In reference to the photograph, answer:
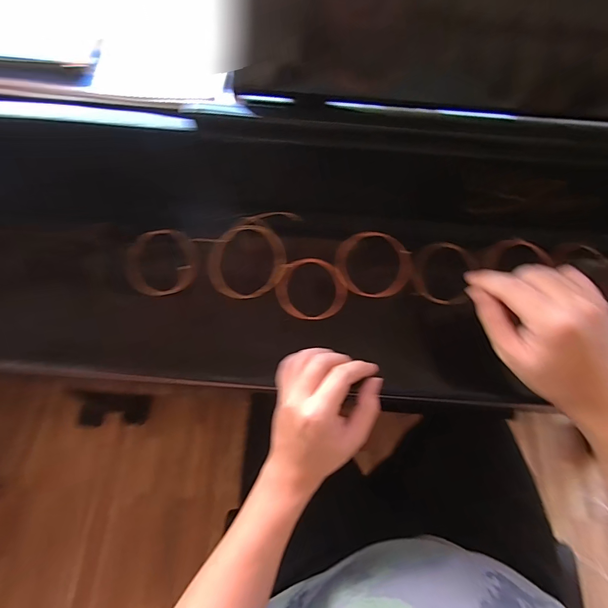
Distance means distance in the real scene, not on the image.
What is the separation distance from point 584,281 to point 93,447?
114.2 centimetres

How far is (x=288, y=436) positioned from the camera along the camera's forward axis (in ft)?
1.030

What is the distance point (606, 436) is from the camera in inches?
10.46

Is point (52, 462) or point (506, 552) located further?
point (52, 462)

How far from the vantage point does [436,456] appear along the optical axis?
21.76 inches

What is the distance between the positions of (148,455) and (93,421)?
17.9 centimetres

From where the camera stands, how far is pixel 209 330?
24.33 inches

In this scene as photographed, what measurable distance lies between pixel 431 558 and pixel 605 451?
0.205 m

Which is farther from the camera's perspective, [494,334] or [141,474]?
[141,474]

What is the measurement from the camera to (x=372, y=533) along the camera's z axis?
0.529m

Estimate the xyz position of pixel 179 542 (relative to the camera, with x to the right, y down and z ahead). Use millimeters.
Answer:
(-326, 626, 953)

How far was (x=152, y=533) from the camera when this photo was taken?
0.957 metres

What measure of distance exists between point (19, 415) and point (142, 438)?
33.1cm

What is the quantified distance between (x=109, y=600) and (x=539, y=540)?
1004mm

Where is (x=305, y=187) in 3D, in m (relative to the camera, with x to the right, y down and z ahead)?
(0.002, -0.131, 0.408)

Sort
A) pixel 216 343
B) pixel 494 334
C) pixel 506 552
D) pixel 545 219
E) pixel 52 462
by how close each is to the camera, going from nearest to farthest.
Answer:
pixel 494 334
pixel 545 219
pixel 506 552
pixel 216 343
pixel 52 462

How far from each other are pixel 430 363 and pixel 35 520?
3.570ft

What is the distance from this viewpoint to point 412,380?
45.9 centimetres

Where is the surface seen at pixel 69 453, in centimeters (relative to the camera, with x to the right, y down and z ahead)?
(-63.0, 40.3, 97.9)

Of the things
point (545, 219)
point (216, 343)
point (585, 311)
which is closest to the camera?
point (585, 311)

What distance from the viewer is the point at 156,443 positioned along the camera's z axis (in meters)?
1.017

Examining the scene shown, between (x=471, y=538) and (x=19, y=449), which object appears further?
(x=19, y=449)

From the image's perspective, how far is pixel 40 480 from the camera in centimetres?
95.8
